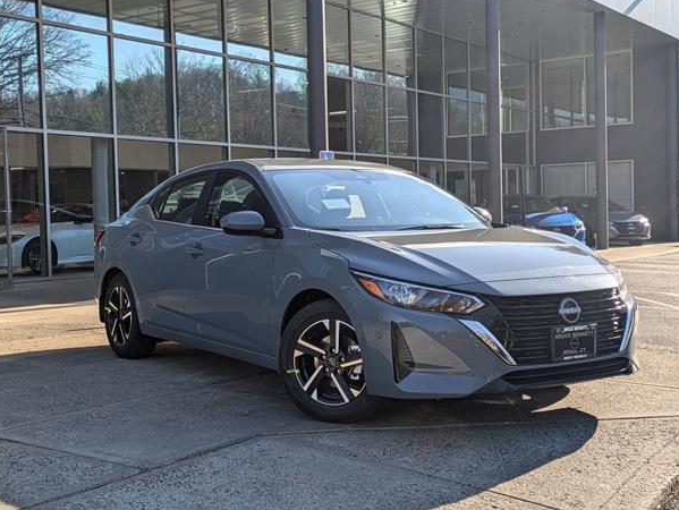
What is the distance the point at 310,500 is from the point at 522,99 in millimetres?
27397

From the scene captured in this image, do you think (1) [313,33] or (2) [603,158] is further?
(2) [603,158]

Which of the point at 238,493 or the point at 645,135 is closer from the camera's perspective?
the point at 238,493

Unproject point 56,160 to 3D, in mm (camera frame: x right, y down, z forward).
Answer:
(-5279, -1763, 14790)

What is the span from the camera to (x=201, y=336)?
19.3 feet

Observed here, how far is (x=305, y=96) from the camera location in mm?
19948

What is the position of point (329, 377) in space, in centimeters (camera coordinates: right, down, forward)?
(-6, 74, 477)

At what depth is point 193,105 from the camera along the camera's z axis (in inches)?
681

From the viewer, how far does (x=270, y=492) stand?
146 inches

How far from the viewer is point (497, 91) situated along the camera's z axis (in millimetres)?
17044

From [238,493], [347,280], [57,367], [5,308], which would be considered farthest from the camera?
[5,308]

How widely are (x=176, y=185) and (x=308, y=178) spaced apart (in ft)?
4.81

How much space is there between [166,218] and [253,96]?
1261 centimetres

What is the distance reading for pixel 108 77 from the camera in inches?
618

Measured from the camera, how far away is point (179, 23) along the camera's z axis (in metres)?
17.2

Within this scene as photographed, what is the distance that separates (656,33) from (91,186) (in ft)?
59.5

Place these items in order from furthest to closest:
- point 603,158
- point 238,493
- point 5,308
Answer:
1. point 603,158
2. point 5,308
3. point 238,493

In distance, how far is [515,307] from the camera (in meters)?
4.32

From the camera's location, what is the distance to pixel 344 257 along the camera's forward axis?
468 cm

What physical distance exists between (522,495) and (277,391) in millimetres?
2375

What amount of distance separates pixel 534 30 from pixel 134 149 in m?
13.5

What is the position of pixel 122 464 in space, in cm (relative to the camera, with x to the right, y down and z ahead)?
(-112, 108, 409)

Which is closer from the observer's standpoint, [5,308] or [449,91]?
[5,308]
